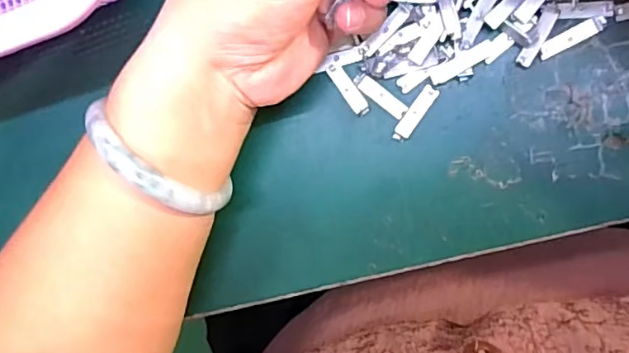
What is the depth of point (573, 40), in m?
0.248
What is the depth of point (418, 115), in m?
0.261
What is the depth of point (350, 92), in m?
0.265
